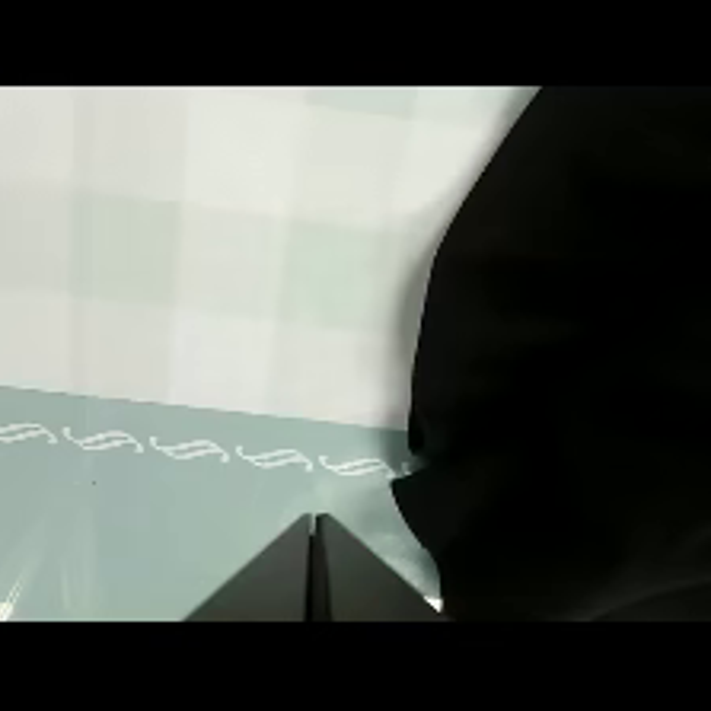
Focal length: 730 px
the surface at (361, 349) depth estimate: 0.31 meters
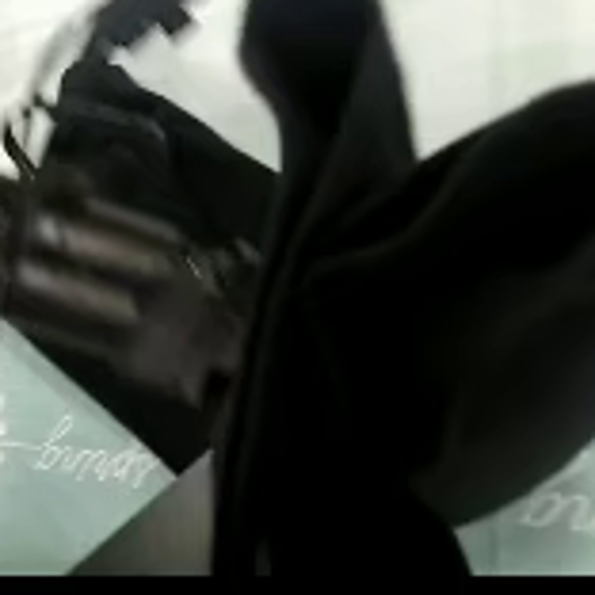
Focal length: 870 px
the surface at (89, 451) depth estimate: 0.54 meters
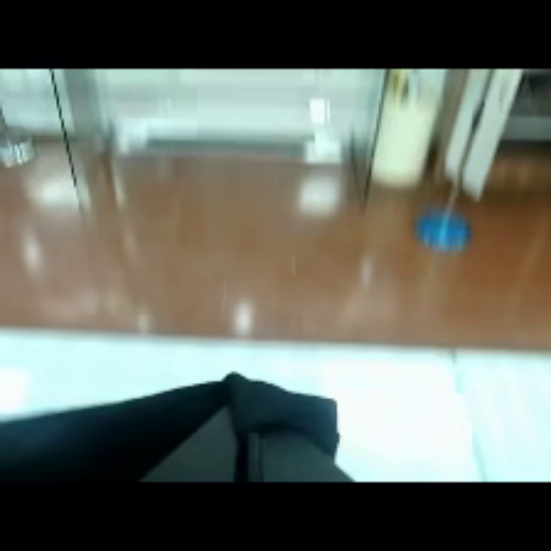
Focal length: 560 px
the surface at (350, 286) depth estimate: 1.02 meters
